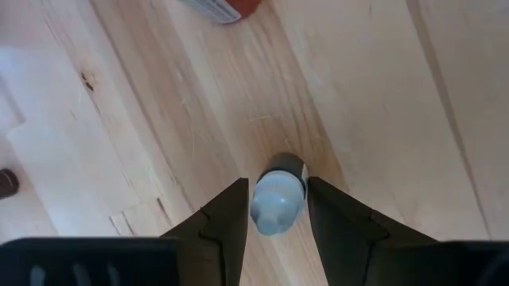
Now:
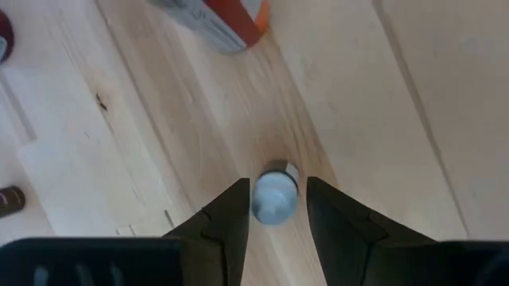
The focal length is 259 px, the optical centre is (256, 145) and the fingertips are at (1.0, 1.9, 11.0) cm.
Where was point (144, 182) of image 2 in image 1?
[134, 168]
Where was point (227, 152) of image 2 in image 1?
[221, 138]
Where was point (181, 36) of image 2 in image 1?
[169, 6]
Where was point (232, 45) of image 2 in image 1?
[225, 16]
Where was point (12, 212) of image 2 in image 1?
[7, 195]
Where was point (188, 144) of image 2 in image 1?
[180, 128]
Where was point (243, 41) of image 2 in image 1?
[237, 11]
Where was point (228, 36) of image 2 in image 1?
[220, 7]
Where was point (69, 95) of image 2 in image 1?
[54, 74]
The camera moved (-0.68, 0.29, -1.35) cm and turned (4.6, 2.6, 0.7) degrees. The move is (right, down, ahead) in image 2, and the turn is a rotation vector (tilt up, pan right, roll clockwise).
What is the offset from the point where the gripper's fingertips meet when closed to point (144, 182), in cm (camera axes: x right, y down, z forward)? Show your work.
Match in image 1: (134, 168)
Lens distortion: small
With the camera's turn undone = (134, 168) rotated by (-4.6, -2.6, -0.7) degrees = (118, 192)
Disparity in x = 118 - 144 = -26 px
Pixels from centre = 118 - 256 = -138 px
Depth = (focal length × move right - pixels from centre × move ahead) / disparity = (259 × (-0.68) - (-138) × (-1.35)) / (-26) = (-176.12 - 186.3) / (-26) = -362.42 / (-26) = 13.9 cm
Right of the camera = (x - centre x) × depth / focal length = (144 - 256) × 13.9 / 259 = -6.0 cm
Down from the camera = (y - centre y) × depth / focal length = (182 - 145) × 13.9 / 259 = 2.0 cm
Offset = (right, down, depth) - fingertips = (-6.0, 2.0, 13.9) - (1.0, 1.9, 11.0) = (-7.0, 0.1, 2.9) cm
Between the fingers? no
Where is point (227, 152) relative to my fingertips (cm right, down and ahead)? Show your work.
Match in image 1: (221, 138)
Lens distortion: small
With the camera's turn undone = (221, 138) rotated by (-4.6, -2.6, -0.7) degrees = (209, 159)
Disparity in x = 209 - 227 = -18 px
Pixels from centre = 209 - 256 = -47 px
Depth = (focal length × move right - pixels from centre × move ahead) / disparity = (259 × (-0.68) - (-47) × (-1.35)) / (-18) = (-176.12 - 63.45) / (-18) = -239.57 / (-18) = 13.3 cm
Right of the camera = (x - centre x) × depth / focal length = (227 - 256) × 13.3 / 259 = -1.5 cm
Down from the camera = (y - centre y) × depth / focal length = (152 - 145) × 13.3 / 259 = 0.4 cm
Offset = (right, down, depth) - fingertips = (-1.5, 0.4, 13.3) - (1.0, 1.9, 11.0) = (-2.5, -1.5, 2.3) cm
Between the fingers? no
